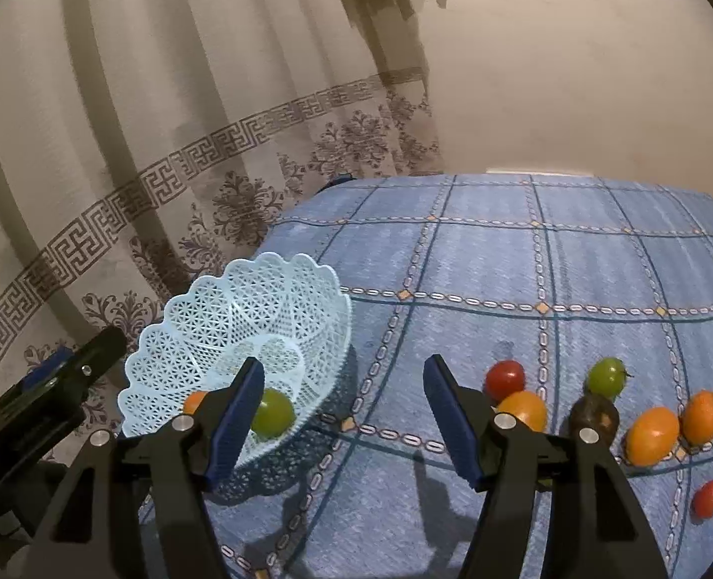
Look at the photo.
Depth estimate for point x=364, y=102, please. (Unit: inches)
Around 23.9 in
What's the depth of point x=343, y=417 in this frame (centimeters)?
Around 20.6 cm
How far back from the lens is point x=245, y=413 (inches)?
Around 3.6 in
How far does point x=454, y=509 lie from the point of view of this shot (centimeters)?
Around 13.9 cm
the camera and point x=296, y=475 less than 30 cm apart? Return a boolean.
True
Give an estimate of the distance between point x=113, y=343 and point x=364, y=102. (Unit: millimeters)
Around 681 mm
